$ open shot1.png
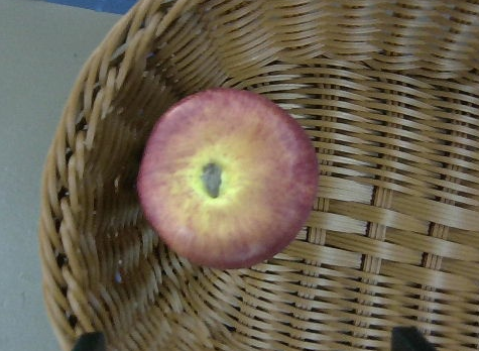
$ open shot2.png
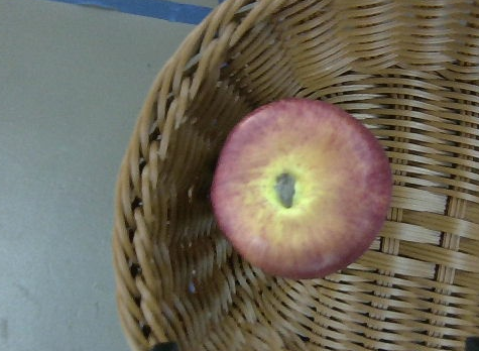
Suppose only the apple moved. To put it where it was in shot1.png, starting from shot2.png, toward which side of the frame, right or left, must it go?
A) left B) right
A
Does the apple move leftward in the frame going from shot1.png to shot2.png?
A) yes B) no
B
